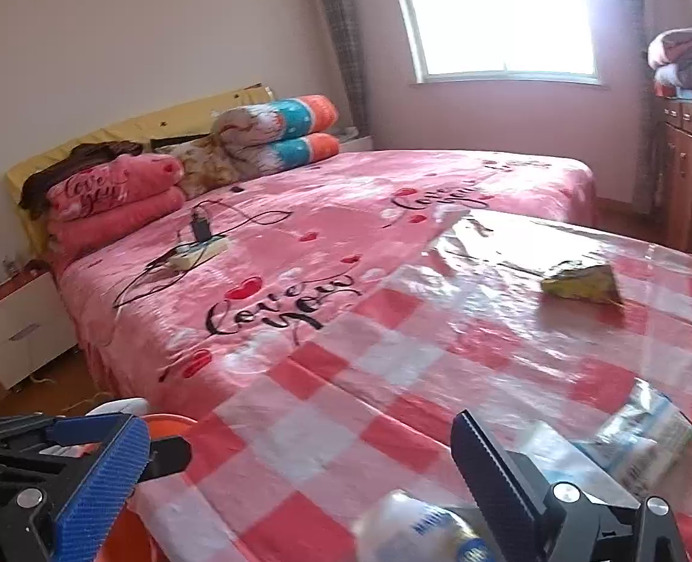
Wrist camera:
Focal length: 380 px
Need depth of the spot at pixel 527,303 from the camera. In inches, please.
13.4 in
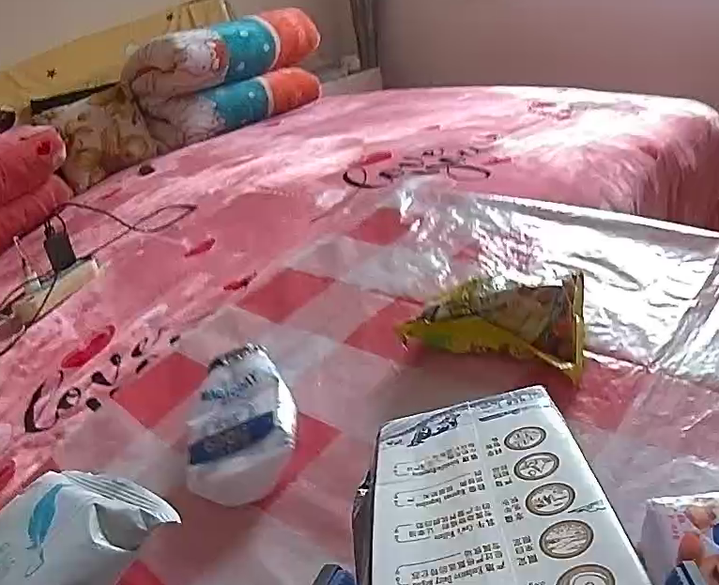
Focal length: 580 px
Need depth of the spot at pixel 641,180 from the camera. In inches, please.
34.1 in
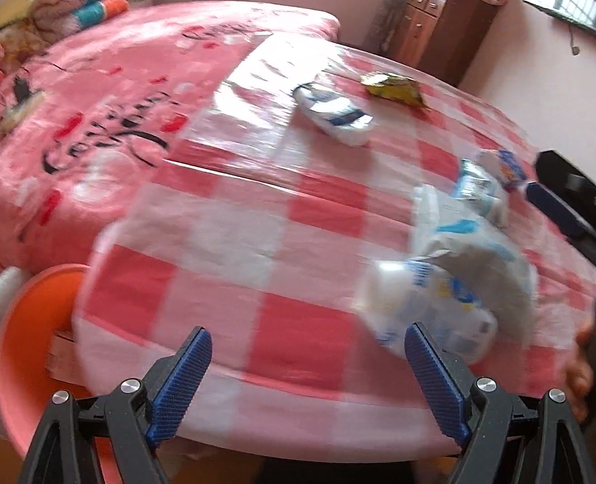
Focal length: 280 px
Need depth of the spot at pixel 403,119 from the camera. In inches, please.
11.9 in
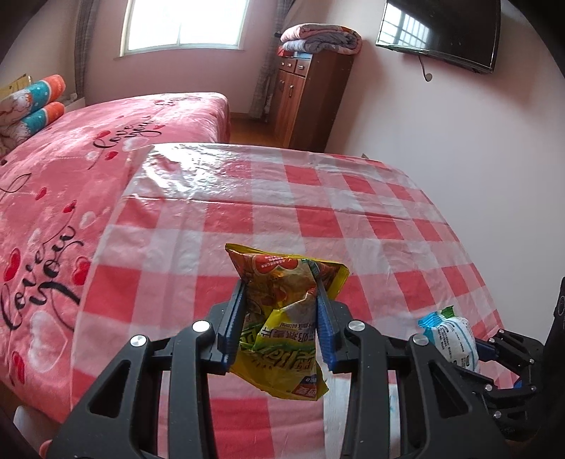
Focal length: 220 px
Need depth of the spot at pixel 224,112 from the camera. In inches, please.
43.1 in
